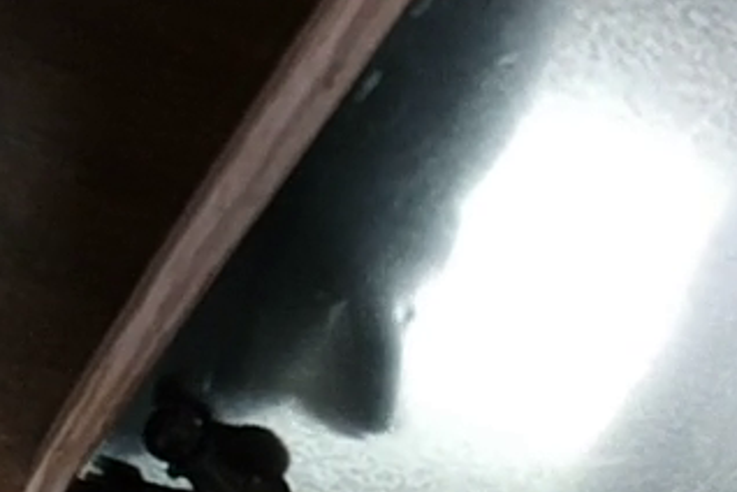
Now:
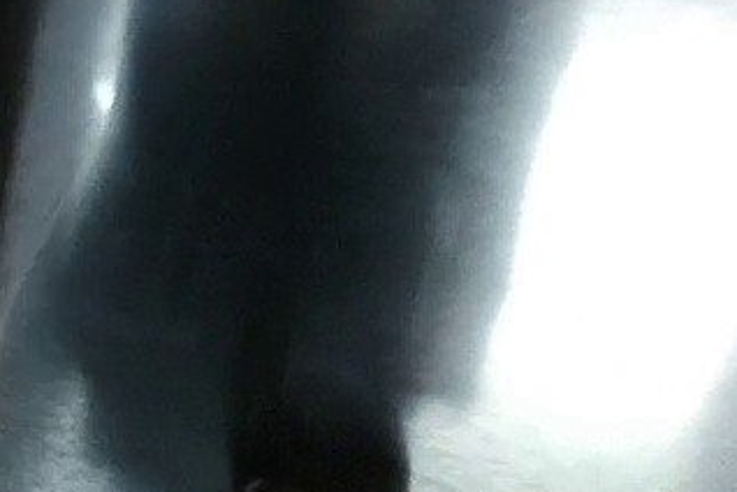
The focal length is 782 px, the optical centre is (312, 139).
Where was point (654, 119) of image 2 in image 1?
out of view
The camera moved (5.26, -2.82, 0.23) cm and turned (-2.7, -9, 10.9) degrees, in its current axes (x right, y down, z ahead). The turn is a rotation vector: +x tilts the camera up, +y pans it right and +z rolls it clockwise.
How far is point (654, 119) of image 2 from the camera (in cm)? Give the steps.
In image 1: out of view, so can't triangulate
Depth by eye ~ 7.4 cm
